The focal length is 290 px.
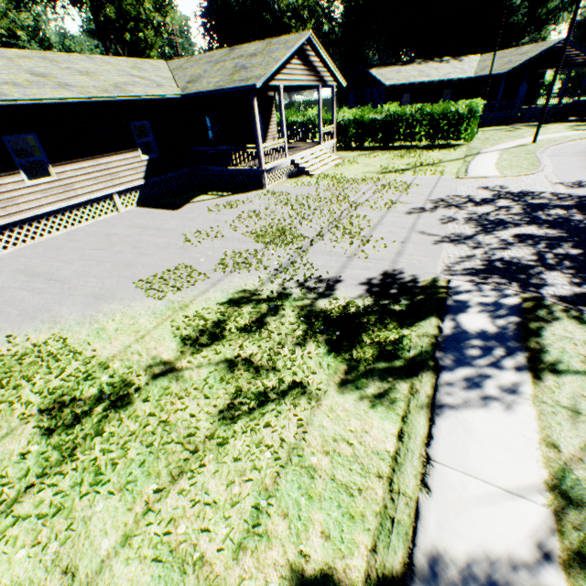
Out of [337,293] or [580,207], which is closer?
[337,293]

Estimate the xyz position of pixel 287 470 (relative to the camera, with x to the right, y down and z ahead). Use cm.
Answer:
(-7, 212, 350)

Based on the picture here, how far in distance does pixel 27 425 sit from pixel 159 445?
2.21 meters

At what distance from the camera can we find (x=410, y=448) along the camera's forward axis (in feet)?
11.4

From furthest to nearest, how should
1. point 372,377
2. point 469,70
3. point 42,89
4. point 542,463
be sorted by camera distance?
point 469,70
point 42,89
point 372,377
point 542,463

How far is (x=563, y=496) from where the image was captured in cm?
296

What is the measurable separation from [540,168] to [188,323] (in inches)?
684

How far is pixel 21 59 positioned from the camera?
12.4 meters

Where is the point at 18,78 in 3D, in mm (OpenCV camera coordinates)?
(-9900, -7752, 10578)

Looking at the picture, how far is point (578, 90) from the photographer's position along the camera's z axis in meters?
62.6

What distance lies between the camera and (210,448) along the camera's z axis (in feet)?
12.3

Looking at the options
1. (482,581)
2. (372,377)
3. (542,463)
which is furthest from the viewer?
(372,377)

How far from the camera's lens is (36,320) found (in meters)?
6.71

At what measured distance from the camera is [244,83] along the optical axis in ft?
41.4

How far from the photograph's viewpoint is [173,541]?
301cm

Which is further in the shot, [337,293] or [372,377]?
[337,293]

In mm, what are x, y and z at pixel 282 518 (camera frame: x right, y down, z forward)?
(-111, 2382, 3092)

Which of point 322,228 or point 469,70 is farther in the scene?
point 469,70

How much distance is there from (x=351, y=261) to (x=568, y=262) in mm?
4943

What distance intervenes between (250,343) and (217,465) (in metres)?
2.17

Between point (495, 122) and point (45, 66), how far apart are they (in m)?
37.8

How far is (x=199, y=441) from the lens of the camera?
389 cm

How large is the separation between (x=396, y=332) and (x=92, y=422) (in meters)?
5.00
